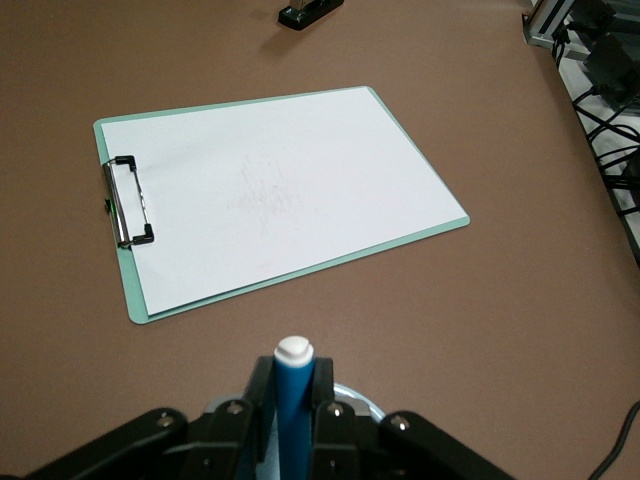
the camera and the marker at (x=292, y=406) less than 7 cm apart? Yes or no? no
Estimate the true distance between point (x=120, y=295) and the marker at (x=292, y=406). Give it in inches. 7.5
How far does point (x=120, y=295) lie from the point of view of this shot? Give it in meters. 0.278
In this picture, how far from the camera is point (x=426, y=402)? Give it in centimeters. 27.1
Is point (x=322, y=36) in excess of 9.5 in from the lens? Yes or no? yes
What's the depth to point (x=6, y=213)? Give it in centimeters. 30.0
